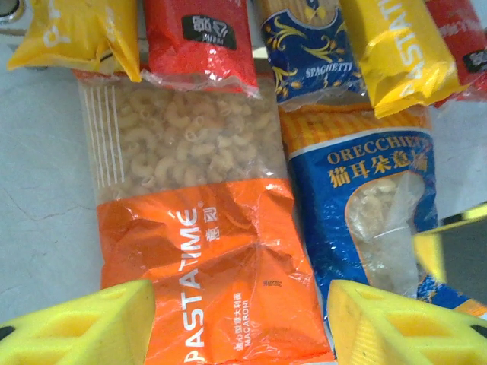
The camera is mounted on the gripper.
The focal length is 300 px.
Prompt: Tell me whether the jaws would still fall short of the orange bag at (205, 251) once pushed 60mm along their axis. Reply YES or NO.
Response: YES

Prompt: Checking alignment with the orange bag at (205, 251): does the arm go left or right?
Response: left

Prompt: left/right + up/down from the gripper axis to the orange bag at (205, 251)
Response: left by 26mm, then down by 78mm

